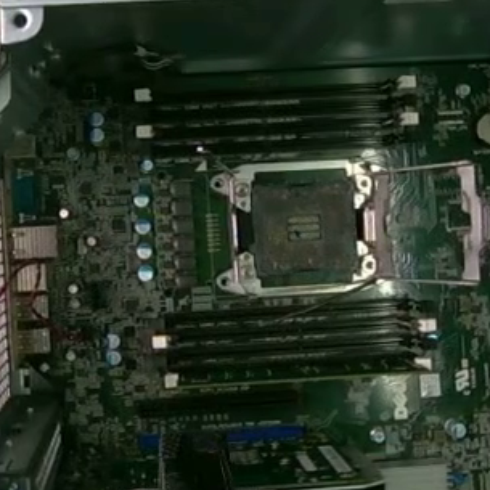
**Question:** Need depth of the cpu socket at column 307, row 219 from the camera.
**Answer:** Approximately 36.3 cm.

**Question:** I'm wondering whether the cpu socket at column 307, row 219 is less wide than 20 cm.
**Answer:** Yes.

